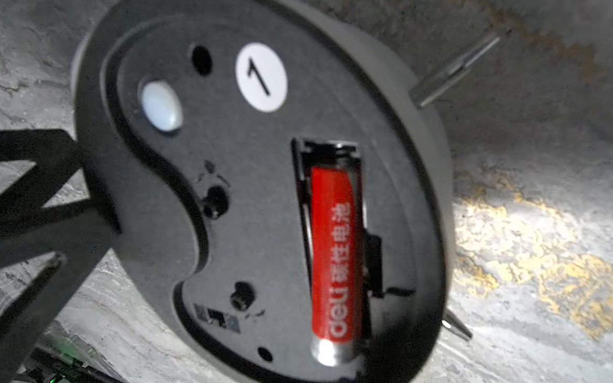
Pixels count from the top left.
> Distance of the spot at pixel [350, 195] relative to the spot at pixel [545, 274] (cm)?
8.4
> Tell me how far it is between the spot at pixel [531, 3] and the spot at pixel [368, 340]. Answer in cm.
9.3
> In this picture, how far from the camera is the spot at pixel [545, 274] (cm)?
11.0
